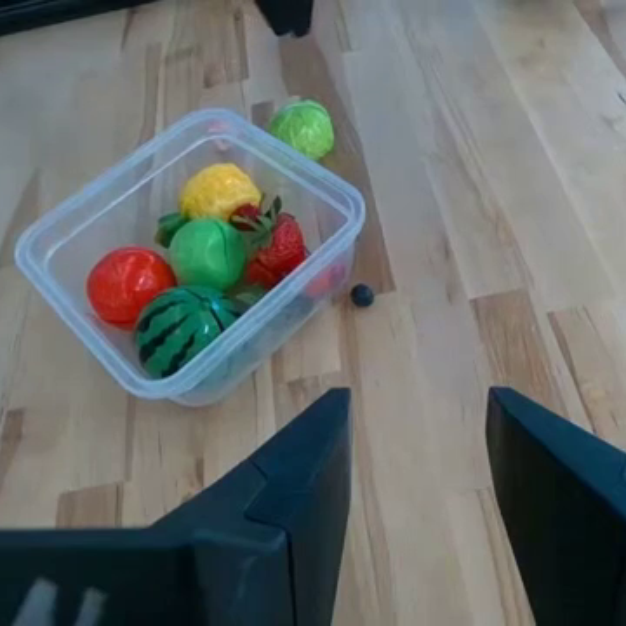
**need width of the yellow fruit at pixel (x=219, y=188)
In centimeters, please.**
Roughly 5.2 centimeters

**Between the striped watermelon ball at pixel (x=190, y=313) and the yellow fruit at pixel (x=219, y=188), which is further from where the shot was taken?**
The yellow fruit

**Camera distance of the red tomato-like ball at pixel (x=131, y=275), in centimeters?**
Roughly 35.1 centimeters

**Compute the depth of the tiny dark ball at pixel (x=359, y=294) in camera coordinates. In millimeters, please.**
Roughly 379 millimeters

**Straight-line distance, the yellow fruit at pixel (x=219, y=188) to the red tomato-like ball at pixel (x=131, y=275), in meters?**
Roughly 0.088 meters

